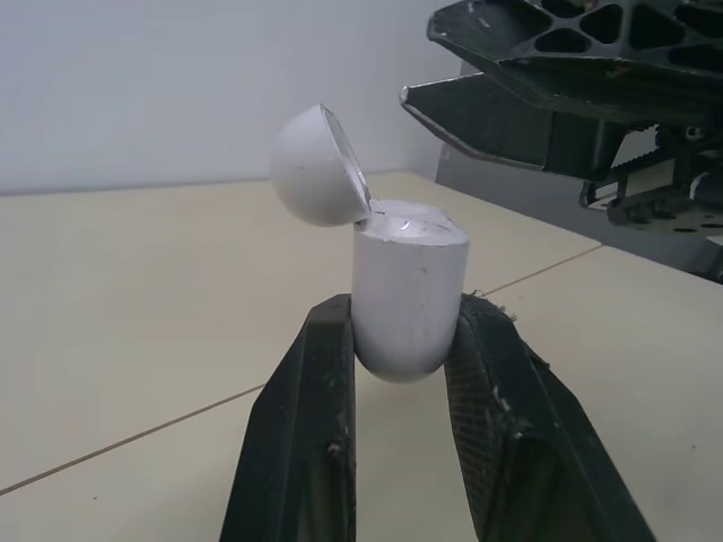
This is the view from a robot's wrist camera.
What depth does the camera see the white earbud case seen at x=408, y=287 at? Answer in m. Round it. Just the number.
0.07
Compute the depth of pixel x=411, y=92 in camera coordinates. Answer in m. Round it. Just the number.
0.11
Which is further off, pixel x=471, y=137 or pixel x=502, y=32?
pixel x=471, y=137
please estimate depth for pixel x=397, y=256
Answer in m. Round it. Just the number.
0.07
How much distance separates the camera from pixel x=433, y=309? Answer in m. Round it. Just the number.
0.08
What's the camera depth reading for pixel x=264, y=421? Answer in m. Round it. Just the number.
0.06
